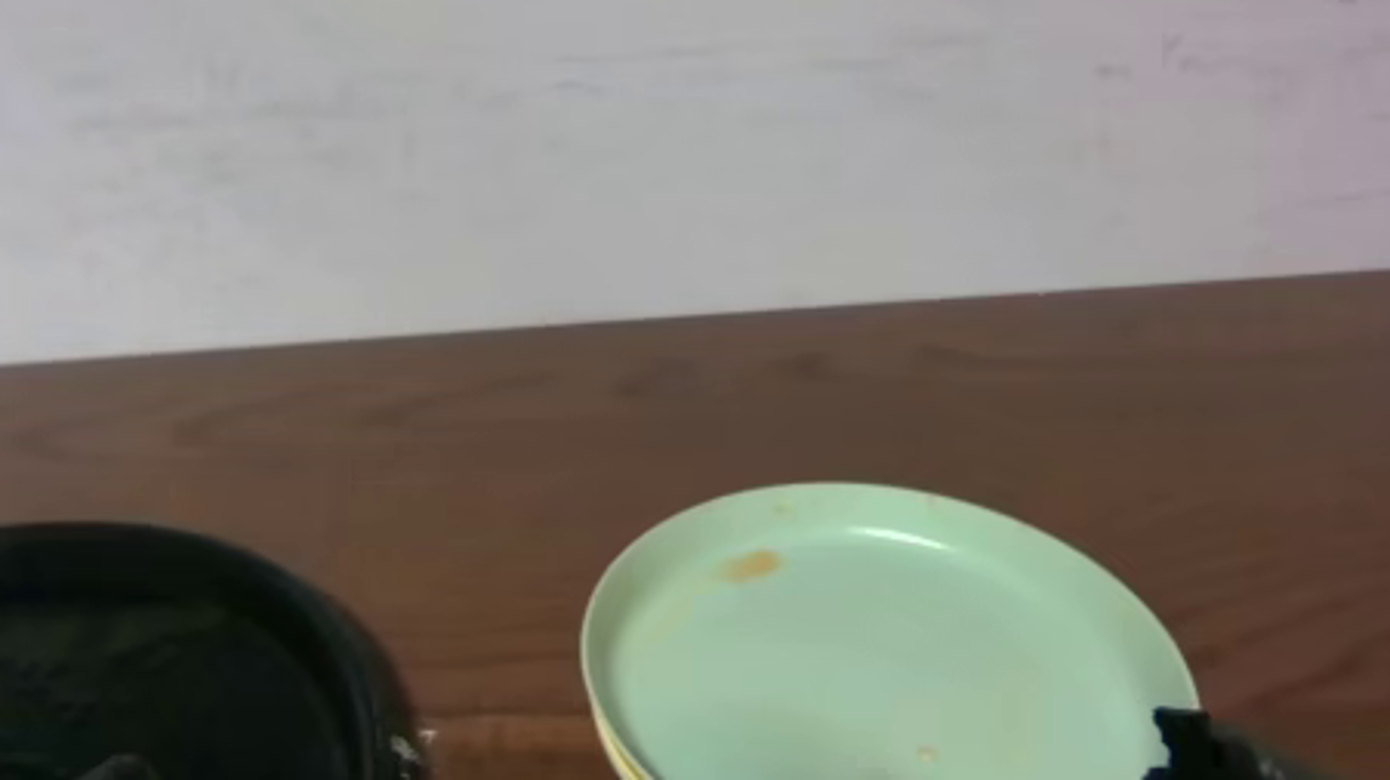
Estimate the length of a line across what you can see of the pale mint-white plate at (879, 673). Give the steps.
Actual span ≈ 17.6 cm
Opposite edges: (583, 652), (1153, 739)
Apparent span = √((1153 − 583)² + (739 − 652)²) = 577 px
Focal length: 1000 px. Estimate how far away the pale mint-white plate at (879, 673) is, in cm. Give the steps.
Depth = focal length × actual span ÷ apparent span = 1000 × 17.6 ÷ 577 = 30.5 cm
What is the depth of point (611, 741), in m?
0.294
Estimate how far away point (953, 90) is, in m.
0.563
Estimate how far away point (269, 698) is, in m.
0.346
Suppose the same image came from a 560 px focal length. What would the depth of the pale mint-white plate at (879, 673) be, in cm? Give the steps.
Depth = focal length × actual span ÷ apparent span = 560 × 17.6 ÷ 577 = 17.1 cm
